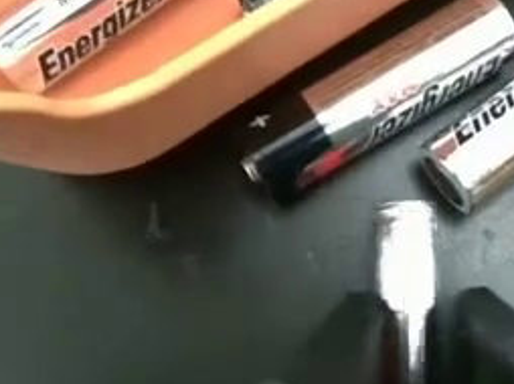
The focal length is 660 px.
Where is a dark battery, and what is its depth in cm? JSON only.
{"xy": [332, 120], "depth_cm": 11.0}
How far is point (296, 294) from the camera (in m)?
0.117
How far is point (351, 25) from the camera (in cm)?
10.5
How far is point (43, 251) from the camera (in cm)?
12.0
